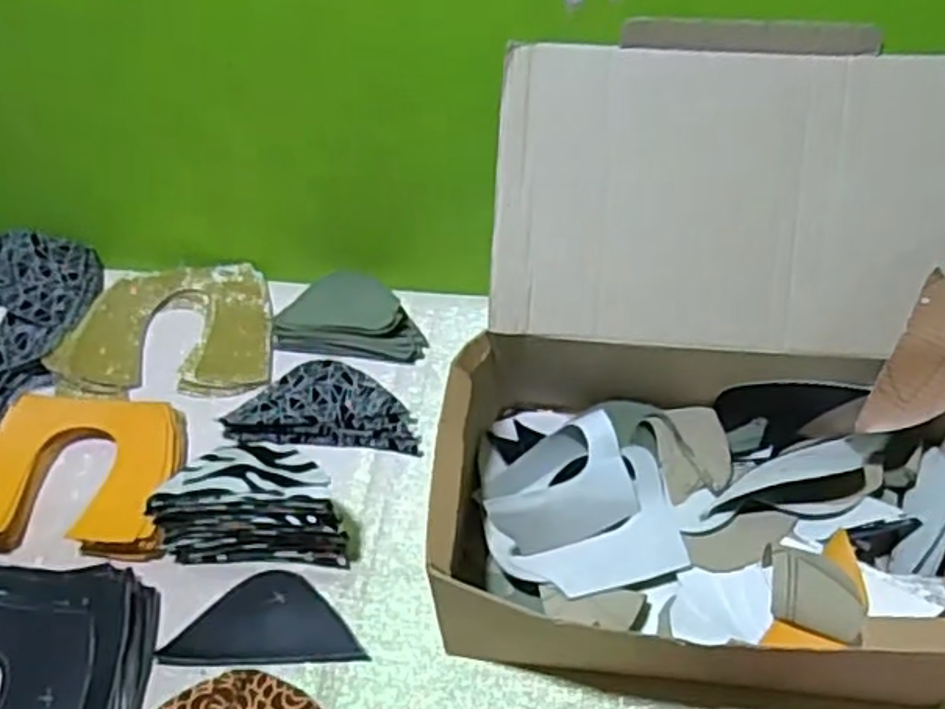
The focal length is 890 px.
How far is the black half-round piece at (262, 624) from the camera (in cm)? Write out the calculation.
Edges: (157, 658), (365, 651)
Actual size: about 14.0 cm
Size in pixels = sqrt((365 - 157)^2 + (658 - 651)^2) = 208 px
Distance from the camera = focal length * actual size / size in pixels = 890 * 14.0 / 208 = 59.9 cm
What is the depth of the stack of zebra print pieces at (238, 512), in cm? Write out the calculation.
Edges: (147, 508), (344, 514)
Actual size: about 13.4 cm
Size in pixels = sqrt((344 - 147)^2 + (514 - 508)^2) = 197 px
Distance from the camera = focal length * actual size / size in pixels = 890 * 13.4 / 197 = 60.5 cm
